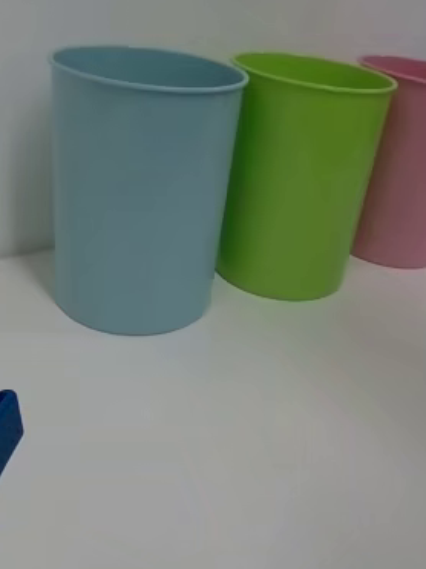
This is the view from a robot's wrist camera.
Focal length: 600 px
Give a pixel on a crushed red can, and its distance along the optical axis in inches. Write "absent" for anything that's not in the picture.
absent

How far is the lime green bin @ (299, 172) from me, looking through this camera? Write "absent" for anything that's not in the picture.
Estimated at 20.6 in.

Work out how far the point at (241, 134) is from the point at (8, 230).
Best guess: 9.9 in.

